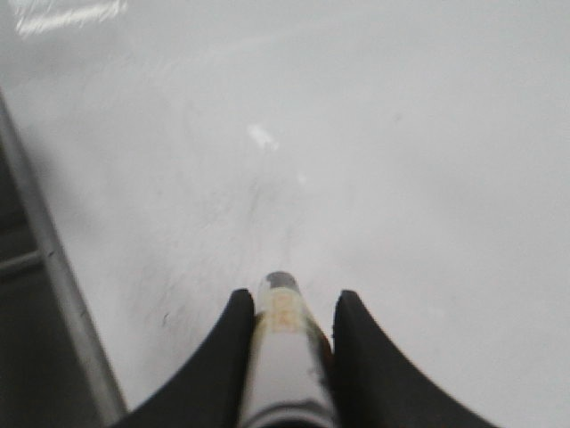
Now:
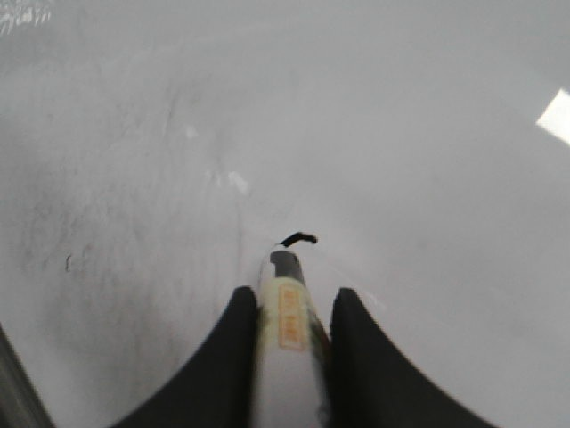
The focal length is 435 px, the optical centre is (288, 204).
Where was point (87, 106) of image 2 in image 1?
[188, 191]
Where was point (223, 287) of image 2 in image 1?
hidden
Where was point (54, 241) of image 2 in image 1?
[156, 299]
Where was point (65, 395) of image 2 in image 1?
hidden
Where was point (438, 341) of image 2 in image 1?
out of view
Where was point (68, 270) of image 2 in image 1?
[165, 325]
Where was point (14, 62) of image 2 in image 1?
[133, 145]
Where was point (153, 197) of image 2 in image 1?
[235, 275]
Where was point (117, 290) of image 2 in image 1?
hidden
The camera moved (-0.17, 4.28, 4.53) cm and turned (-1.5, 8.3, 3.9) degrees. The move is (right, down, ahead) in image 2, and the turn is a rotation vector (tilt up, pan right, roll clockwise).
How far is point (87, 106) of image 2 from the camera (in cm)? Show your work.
Same point in image 1: (188, 191)
Lens distortion: small
Corrected for the turn = (188, 191) rotated by (1.5, -8.3, -3.9) degrees = (118, 188)
Shift in y = 188 - 106 = 82 px
Pixels from centre = 188 - 204 = -16 px
Depth = (focal length · move down - pixels from centre · move ahead) / shift = (435 · 4.28 - (-16) · 4.53) / 82 = (1861.8 - (-72.48)) / 82 = 1934.28 / 82 = 23.6 cm
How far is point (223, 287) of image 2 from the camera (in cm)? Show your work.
Same point in image 1: hidden, so can't triangulate
Depth by eye ≈ 18.9 cm
